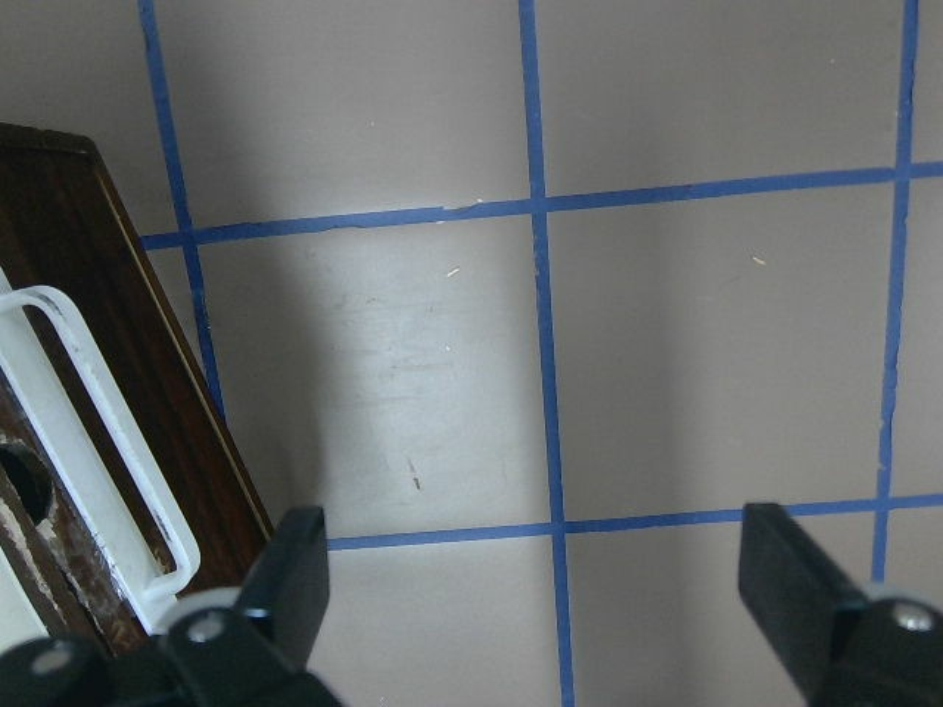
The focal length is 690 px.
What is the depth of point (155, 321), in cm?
44.4
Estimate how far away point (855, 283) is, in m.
0.46
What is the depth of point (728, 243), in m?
0.46
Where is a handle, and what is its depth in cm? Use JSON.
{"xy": [152, 589], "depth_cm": 33.5}
